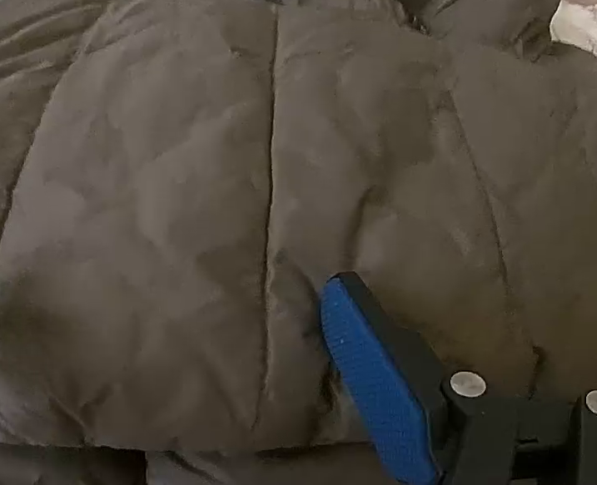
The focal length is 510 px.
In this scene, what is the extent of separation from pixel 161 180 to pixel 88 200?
0.021m

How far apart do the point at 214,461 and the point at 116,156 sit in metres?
0.088

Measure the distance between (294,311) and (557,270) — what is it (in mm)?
82

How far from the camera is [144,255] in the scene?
123mm

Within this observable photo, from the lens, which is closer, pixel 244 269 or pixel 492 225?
pixel 244 269

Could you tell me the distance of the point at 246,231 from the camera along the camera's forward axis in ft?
0.422

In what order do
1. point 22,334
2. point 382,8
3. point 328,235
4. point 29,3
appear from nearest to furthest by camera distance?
point 22,334 < point 328,235 < point 29,3 < point 382,8

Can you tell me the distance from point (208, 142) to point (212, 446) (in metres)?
0.081

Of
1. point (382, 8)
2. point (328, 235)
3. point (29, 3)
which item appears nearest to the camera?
point (328, 235)

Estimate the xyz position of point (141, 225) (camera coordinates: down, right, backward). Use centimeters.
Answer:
(-0.4, -4.0, -12.6)

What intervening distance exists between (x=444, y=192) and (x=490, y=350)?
0.048 m

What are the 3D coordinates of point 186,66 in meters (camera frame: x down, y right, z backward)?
(-0.057, -0.035, -0.156)

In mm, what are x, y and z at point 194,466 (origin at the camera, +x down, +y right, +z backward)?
(58, -23, -121)

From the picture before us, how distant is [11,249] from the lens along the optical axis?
0.393ft

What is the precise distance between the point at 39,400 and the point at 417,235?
10.4 cm

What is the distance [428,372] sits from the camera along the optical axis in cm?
8.9

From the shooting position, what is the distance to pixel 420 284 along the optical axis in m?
0.131

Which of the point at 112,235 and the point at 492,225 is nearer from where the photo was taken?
the point at 112,235

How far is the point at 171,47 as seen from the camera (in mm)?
161

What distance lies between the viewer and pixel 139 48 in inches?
6.36

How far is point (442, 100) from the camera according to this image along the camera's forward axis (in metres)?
0.169

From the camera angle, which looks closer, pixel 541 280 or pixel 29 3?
pixel 541 280

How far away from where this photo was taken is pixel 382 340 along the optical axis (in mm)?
98
